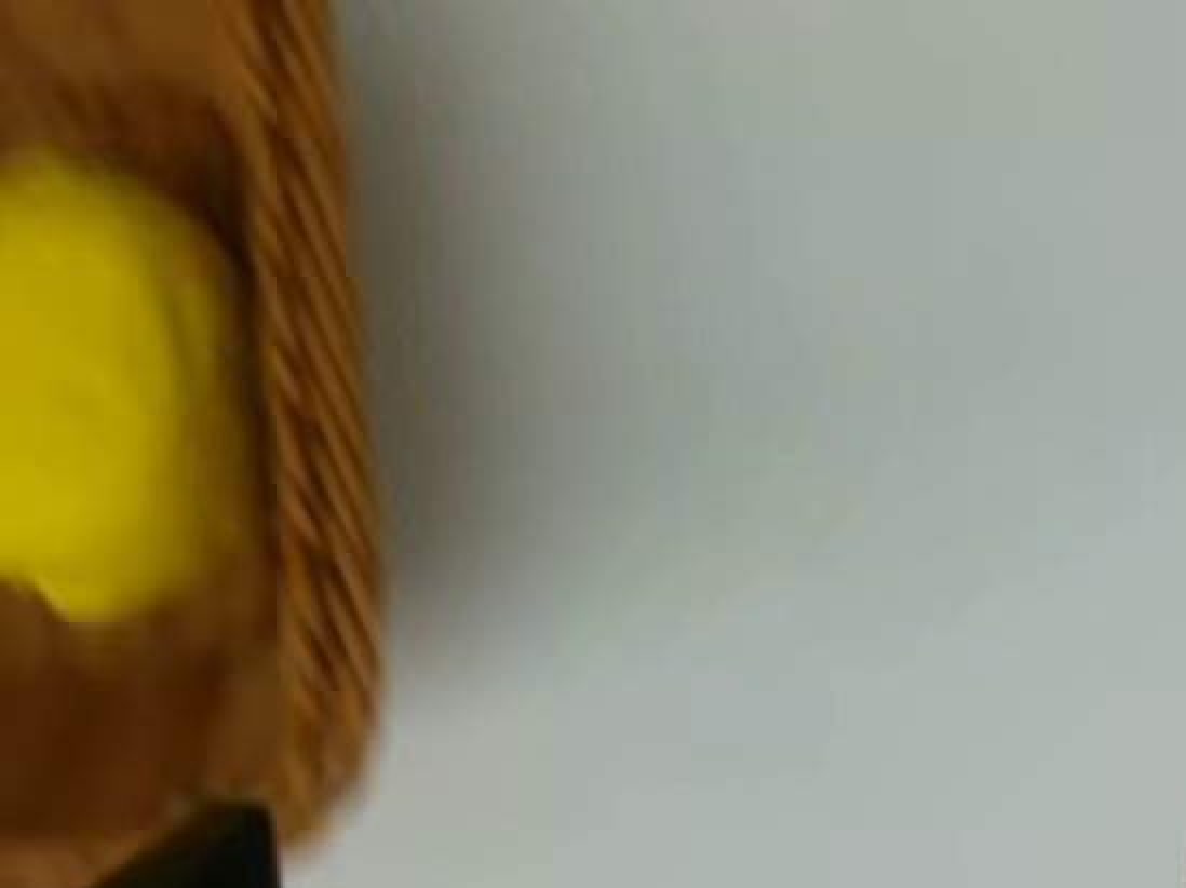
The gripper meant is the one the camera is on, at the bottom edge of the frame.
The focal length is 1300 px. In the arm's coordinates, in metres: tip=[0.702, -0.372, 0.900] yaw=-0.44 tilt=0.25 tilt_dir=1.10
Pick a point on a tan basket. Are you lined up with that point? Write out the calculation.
Tan basket: pixel (251, 59)
Spot straight below the gripper: (699, 552)
Error right in the picture ≈ -0.080 m
Error up in the picture ≈ 0.096 m
Picture right, in the arm's axes = (cos(yaw), sin(yaw)) = (cos(-0.44), sin(-0.44)) = (0.905, -0.426)
Picture up, in the arm's axes = (-sin(yaw), cos(yaw)) = (0.426, 0.905)
Move = error right × picture right + error up × picture up = -0.080 × (0.905, -0.426) + 0.096 × (0.426, 0.905) = (-0.032, 0.121) m
Goal = tip + move = (0.702, -0.372) + (-0.032, 0.121) = (0.670, -0.251) m
Distance to move = √((-0.032)² + 0.121²) = 0.125 m
Lined up (within 0.02 m)? 0.125 ≥ 0.02, so no
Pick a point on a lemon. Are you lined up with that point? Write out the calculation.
Lemon: pixel (126, 498)
Spot straight below the gripper: (699, 552)
Error right in the picture ≈ -0.105 m
Error up in the picture ≈ 0.019 m
Picture right, in the arm's axes = (cos(yaw), sin(yaw)) = (cos(-0.44), sin(-0.44)) = (0.905, -0.426)
Picture up, in the arm's axes = (-sin(yaw), cos(yaw)) = (0.426, 0.905)
Move = error right × picture right + error up × picture up = -0.105 × (0.905, -0.426) + 0.019 × (0.426, 0.905) = (-0.087, 0.062) m
Goal = tip + move = (0.702, -0.372) + (-0.087, 0.062) = (0.615, -0.310) m
Distance to move = √((-0.087)² + 0.062²) = 0.107 m
Lined up (within 0.02 m)? 0.107 ≥ 0.02, so no
